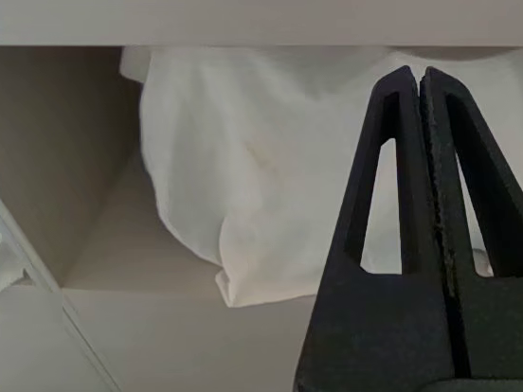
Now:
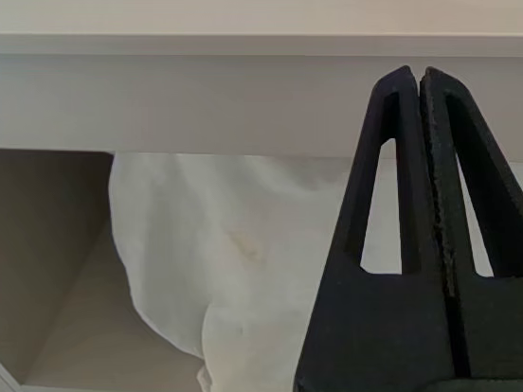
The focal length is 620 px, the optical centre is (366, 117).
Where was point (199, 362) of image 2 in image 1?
[217, 267]
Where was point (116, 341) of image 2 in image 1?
[143, 253]
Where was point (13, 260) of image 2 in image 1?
[54, 177]
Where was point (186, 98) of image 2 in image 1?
out of view
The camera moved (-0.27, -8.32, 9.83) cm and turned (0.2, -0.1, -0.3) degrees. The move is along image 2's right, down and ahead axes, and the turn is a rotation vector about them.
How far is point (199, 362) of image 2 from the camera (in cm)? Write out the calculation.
Match in image 1: (217, 267)
Lens distortion: small
With the camera's turn undone = (217, 267) rotated by (-0.2, 0.1, 0.3) degrees = (217, 268)
Parallax in y = 268 - 362 = -94 px
Pixels from centre = 268 - 117 = 151 px
Depth = (focal length · move down - pixels from centre · move ahead) / parallax = (620 · (-8.32) - 151 · 9.83) / (-94) = (-5158.4 - 1484.33) / (-94) = -6642.73 / (-94) = 70.7 cm
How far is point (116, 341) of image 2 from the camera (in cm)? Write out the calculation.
Match in image 1: (143, 253)
Lens distortion: small
With the camera's turn undone = (143, 253) rotated by (-0.2, 0.1, 0.3) degrees = (143, 254)
Parallax in y = 254 - 341 = -87 px
Pixels from centre = 254 - 117 = 137 px
Depth = (focal length · move down - pixels from centre · move ahead) / parallax = (620 · (-8.32) - 137 · 9.83) / (-87) = (-5158.4 - 1346.71) / (-87) = -6505.11 / (-87) = 74.8 cm
